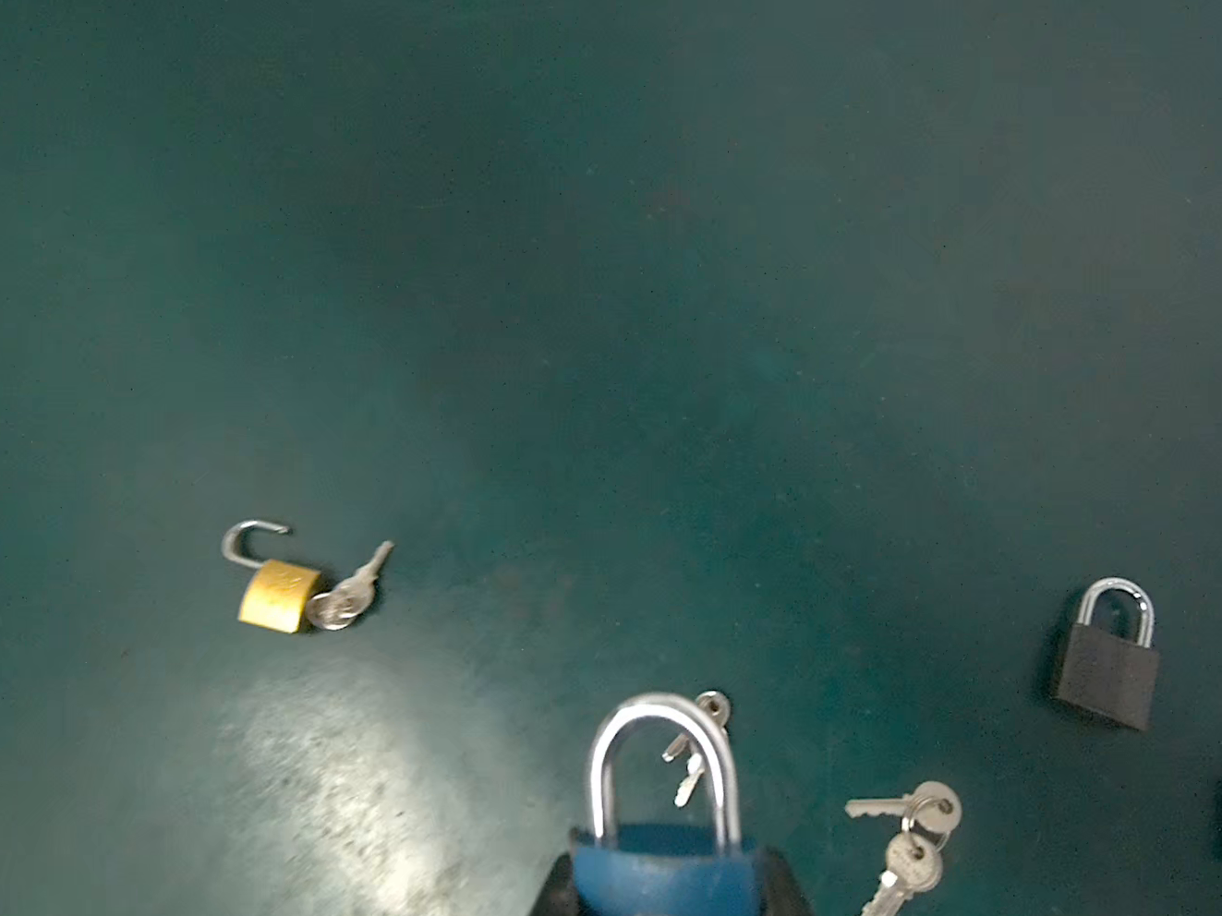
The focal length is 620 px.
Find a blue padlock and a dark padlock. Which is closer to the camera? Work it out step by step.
Blue padlock: at (703, 911), depth ~ 7.4 cm
Dark padlock: at (1103, 680), depth ~ 22.9 cm
Depths: 7.4 < 22.9
Closer: blue padlock
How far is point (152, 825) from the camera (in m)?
0.242
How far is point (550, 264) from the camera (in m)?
0.295
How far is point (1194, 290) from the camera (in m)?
0.278
